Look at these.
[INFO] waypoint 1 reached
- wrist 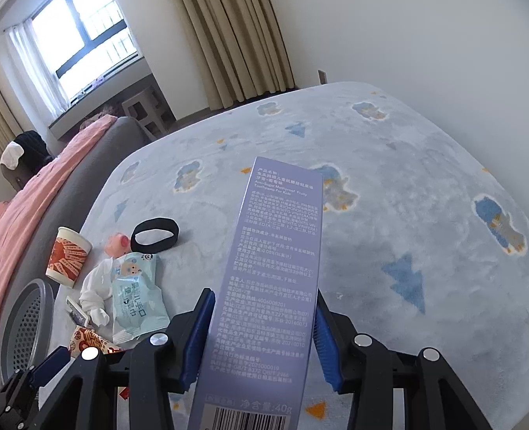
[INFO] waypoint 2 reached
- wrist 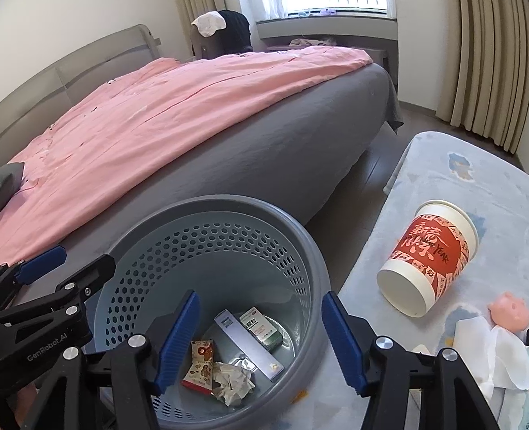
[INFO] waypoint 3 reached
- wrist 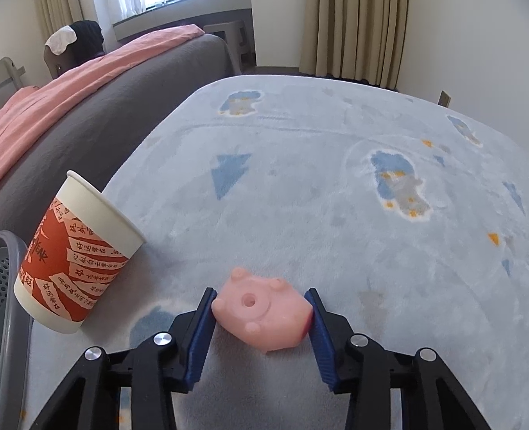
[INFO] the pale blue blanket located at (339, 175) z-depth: 18.8 centimetres.
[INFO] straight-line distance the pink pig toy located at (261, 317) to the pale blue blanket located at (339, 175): 13.5 centimetres.
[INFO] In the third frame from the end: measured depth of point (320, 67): 106.7 centimetres.
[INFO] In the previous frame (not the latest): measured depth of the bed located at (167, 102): 44.4 centimetres.
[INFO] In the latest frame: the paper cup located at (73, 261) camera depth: 9.2 centimetres.
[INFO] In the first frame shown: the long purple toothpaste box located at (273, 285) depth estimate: 10.1 centimetres.
